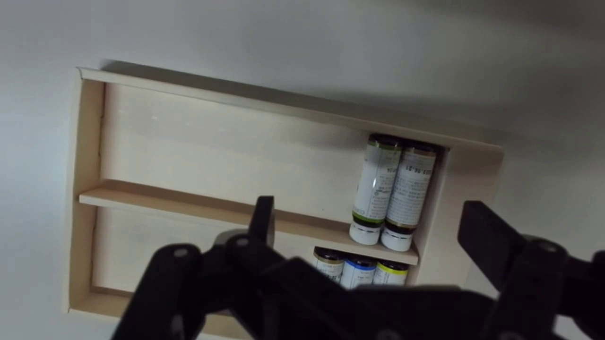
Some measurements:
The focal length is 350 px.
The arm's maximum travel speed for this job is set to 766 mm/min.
**How much distance separates the camera from the point at (410, 189)? Report lengths in cm. A rough figure will do.**
approximately 24 cm

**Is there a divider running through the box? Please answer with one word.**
Yes

**Calculate the distance from the spot at pixel (103, 103) to the point at (376, 181). Report lengths in cm. A rough figure will do.**
approximately 20 cm

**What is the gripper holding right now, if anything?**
The gripper doesn't appear to be holding anything.

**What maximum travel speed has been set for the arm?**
The arm's maximum travel speed is set to 766 mm/min.

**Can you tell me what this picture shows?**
A black gripper is above a shallow, light-coloured wooden box with a divider, which has several small labelled bottles at one end.

